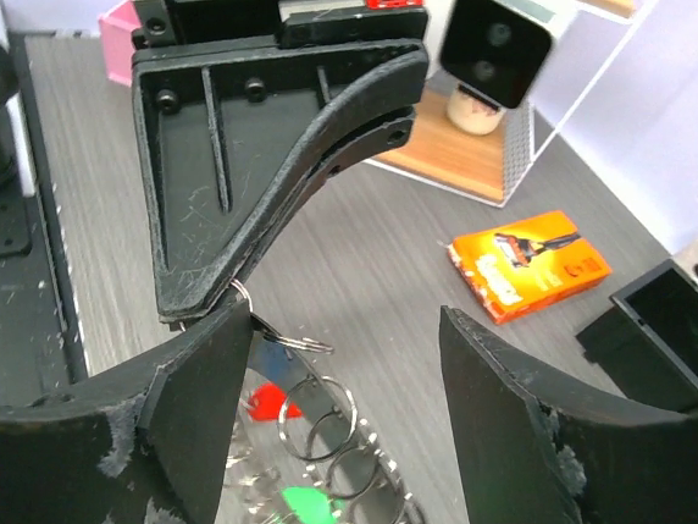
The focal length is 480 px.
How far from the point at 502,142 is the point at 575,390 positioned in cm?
64.6

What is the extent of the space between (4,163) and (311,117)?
15.79 inches

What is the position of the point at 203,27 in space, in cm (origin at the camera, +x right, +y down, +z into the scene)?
(-4.9, -7.9, 16.0)

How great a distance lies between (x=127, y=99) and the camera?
0.555m

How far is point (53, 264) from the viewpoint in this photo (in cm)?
41.2

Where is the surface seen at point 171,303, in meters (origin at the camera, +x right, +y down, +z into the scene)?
(-0.053, 0.012, 0.143)

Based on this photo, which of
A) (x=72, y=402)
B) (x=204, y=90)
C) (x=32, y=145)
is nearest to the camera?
(x=72, y=402)

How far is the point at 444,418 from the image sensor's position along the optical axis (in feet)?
1.376

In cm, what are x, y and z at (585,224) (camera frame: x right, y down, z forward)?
(31.6, -5.1, 63.5)

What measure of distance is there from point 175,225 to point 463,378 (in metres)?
0.098

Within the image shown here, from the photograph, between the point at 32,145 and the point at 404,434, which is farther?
the point at 32,145

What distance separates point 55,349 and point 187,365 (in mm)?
342

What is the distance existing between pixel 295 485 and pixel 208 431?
281 mm

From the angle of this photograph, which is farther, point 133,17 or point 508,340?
point 133,17

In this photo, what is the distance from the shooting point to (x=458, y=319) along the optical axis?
126 mm

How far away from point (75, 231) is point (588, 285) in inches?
21.28

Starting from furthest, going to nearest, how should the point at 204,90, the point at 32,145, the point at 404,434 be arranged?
the point at 32,145 > the point at 404,434 > the point at 204,90

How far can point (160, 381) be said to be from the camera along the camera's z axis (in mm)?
85

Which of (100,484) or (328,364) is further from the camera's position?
(328,364)

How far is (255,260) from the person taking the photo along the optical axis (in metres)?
0.161

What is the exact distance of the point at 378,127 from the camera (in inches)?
7.27

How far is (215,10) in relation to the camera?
0.509ft

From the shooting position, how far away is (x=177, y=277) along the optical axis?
146 millimetres
